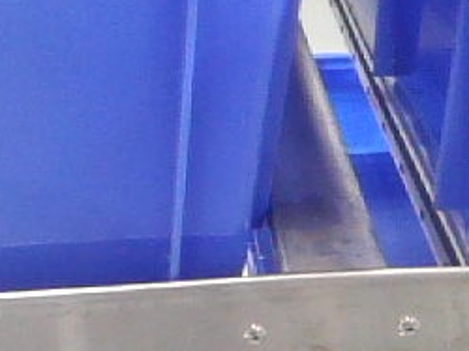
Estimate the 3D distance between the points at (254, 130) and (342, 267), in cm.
6.6
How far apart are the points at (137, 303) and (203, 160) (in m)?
0.058
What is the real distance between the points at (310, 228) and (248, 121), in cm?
6.7
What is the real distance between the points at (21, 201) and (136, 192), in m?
0.040
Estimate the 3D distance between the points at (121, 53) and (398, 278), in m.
0.132
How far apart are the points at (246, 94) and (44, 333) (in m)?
0.116
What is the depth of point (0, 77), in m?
0.292
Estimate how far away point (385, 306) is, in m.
0.341
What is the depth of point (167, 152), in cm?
31.4
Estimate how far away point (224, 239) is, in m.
0.337
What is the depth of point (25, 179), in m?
0.315
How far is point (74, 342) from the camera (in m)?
0.338
